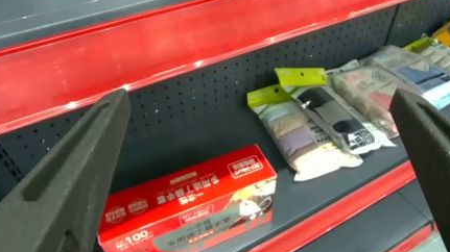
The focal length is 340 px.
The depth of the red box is 0.446 meters.
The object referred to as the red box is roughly 0.243 meters long.
